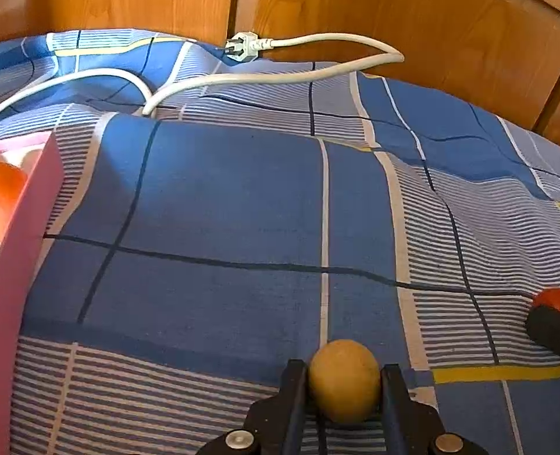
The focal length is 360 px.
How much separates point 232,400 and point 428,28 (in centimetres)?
37.8

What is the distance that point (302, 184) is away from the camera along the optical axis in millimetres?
186

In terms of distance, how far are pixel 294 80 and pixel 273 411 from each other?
0.541ft

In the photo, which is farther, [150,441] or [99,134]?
[99,134]

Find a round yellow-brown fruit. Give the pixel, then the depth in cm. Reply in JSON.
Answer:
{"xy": [343, 388], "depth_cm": 10.0}

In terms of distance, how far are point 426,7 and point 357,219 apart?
27.9 cm

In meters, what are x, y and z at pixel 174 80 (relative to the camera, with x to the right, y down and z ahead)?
(-0.096, -0.130, 0.288)

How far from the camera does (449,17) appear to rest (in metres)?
0.300

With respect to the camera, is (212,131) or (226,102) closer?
(212,131)

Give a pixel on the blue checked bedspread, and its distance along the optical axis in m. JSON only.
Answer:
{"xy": [227, 199], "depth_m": 0.174}

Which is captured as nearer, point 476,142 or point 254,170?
point 254,170

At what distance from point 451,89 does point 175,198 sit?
0.338 m

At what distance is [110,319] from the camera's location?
4.87 inches

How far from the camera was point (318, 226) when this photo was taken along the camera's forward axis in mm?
170

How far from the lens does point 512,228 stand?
19.7 centimetres

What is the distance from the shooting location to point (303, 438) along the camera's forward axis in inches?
3.96

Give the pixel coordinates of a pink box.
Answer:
[3, 293]

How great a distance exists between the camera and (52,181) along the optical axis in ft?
0.526

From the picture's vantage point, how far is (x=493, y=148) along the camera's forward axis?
269mm

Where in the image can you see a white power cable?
(285, 77)

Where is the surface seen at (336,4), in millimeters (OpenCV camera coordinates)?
(46, -227, 308)
